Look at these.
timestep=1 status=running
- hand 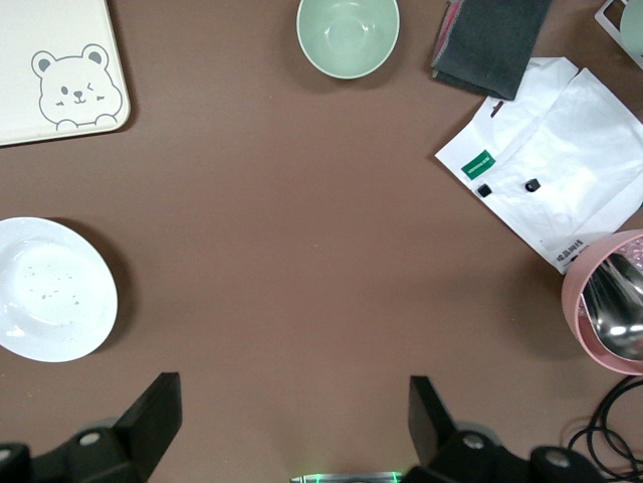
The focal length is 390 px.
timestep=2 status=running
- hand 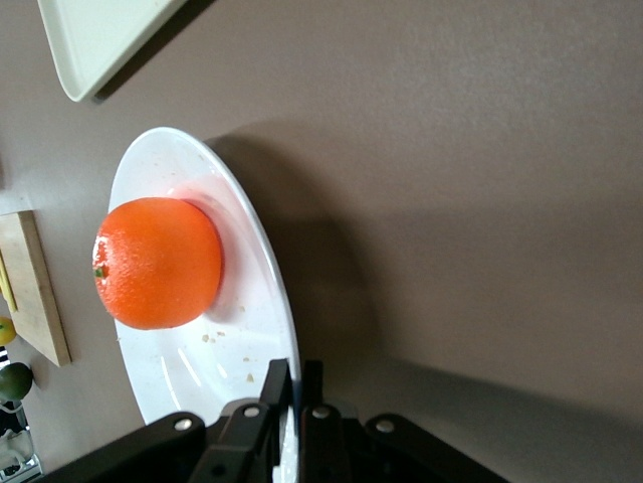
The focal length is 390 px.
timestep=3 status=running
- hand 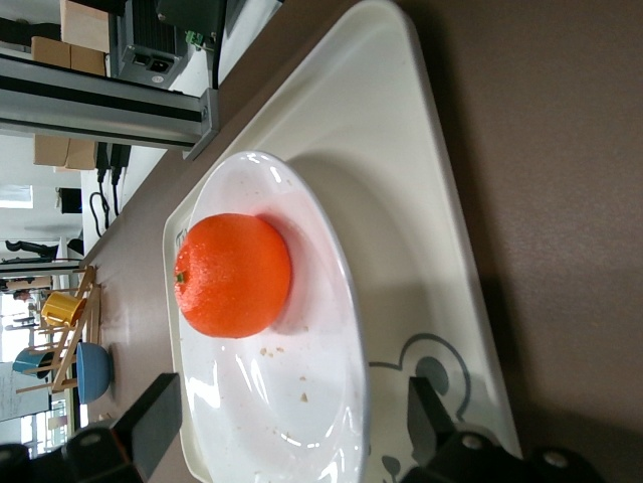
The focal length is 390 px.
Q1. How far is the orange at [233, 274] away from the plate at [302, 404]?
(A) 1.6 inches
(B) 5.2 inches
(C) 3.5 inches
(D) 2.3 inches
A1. C

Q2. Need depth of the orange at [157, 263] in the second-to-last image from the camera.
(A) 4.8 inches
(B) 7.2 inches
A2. B

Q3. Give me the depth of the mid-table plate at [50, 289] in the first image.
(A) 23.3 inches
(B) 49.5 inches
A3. A

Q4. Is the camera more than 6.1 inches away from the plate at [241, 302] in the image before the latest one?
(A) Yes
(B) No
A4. A

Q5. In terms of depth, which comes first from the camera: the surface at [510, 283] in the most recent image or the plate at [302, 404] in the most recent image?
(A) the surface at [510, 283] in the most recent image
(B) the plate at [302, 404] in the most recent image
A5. A

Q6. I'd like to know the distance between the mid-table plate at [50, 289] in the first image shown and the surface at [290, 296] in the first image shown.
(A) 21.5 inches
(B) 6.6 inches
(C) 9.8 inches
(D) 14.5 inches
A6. D

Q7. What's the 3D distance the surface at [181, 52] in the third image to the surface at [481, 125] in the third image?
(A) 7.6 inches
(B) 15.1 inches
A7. B

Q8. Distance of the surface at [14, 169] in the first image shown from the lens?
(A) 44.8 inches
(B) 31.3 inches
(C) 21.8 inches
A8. C

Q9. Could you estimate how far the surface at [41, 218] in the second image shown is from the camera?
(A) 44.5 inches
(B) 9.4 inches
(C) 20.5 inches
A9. C

